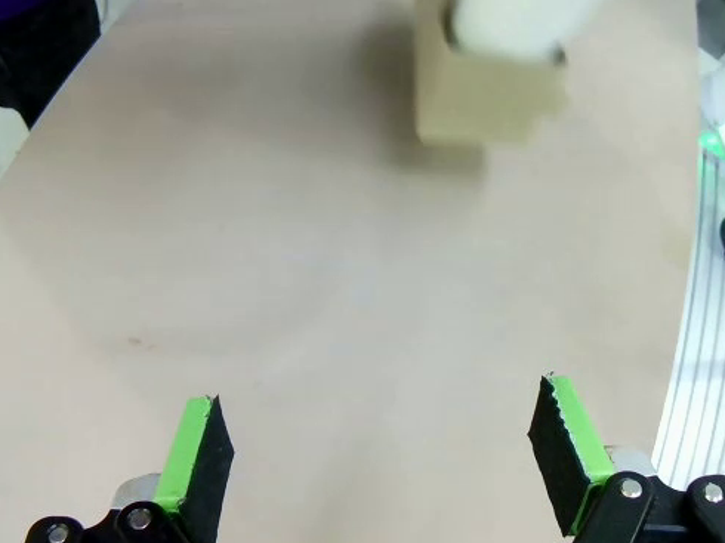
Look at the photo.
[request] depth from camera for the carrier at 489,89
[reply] 35.5 cm
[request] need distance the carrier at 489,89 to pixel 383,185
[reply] 11.8 cm
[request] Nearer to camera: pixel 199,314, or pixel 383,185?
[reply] pixel 199,314
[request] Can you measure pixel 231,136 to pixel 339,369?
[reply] 20.2 cm
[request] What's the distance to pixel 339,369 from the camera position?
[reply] 38.0 cm
